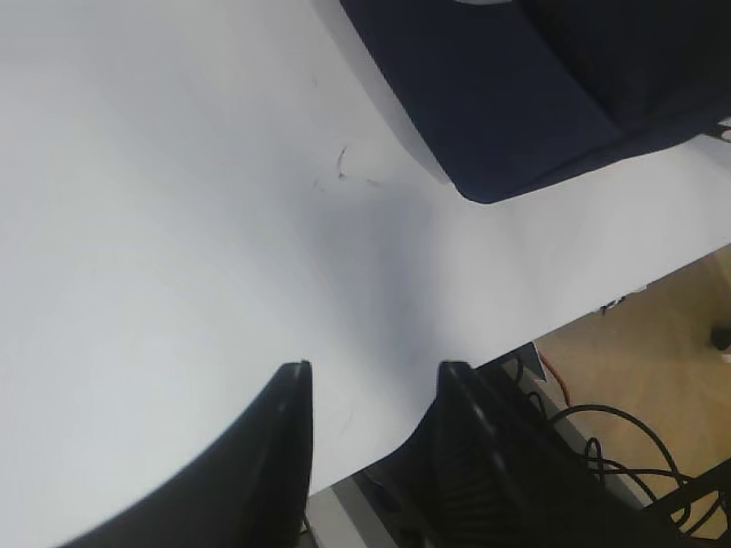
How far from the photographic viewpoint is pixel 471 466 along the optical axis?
9.0 cm

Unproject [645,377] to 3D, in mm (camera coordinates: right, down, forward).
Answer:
(612, 268, 1240)

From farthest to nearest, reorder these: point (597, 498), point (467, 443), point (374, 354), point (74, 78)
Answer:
point (374, 354), point (74, 78), point (467, 443), point (597, 498)

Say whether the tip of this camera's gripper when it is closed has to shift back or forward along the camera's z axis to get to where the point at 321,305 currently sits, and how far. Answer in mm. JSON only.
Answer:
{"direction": "forward", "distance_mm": 221}

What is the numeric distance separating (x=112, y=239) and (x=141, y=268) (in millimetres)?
22

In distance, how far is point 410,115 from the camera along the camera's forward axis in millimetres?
328

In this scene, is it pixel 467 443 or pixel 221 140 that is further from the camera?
pixel 221 140

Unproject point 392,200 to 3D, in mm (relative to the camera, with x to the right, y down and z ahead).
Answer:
(16, -34, 347)

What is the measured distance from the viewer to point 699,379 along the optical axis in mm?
1276

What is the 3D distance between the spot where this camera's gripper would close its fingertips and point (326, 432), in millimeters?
240

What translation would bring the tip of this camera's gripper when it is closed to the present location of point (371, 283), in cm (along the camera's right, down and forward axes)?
(0.1, -1.7, 22.7)

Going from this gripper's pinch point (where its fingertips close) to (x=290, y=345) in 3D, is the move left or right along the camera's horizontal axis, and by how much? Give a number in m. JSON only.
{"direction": "left", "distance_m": 0.048}

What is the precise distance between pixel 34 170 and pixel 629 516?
1.055 feet

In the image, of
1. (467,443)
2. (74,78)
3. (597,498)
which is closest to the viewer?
(597,498)

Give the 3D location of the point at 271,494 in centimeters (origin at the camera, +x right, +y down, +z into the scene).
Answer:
(-1.3, 3.2, 7.6)

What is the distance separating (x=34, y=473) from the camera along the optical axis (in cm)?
31.1

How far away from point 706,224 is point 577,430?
46.3 centimetres

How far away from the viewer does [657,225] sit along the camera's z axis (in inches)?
15.46

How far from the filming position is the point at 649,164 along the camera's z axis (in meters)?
0.39

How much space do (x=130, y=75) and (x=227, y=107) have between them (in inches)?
2.08

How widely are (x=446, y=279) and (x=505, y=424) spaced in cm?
26.9

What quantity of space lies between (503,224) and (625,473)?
450 mm

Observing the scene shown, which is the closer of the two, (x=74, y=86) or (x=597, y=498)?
(x=597, y=498)

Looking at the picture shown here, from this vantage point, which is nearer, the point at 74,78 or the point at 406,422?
the point at 74,78

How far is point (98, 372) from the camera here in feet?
1.03

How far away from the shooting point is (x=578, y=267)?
0.38 meters

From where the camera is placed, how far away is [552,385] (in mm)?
1177
